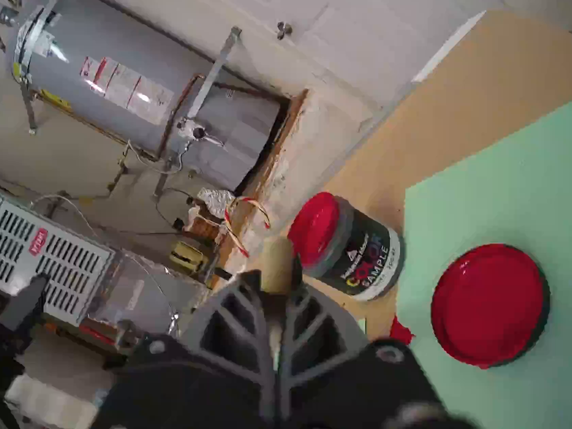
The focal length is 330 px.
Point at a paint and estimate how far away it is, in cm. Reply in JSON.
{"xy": [348, 251], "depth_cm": 24.8}
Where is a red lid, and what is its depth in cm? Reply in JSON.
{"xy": [487, 299], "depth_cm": 18.0}
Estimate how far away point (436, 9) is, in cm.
102.3
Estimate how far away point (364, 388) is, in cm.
6.4
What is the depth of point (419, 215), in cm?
27.8
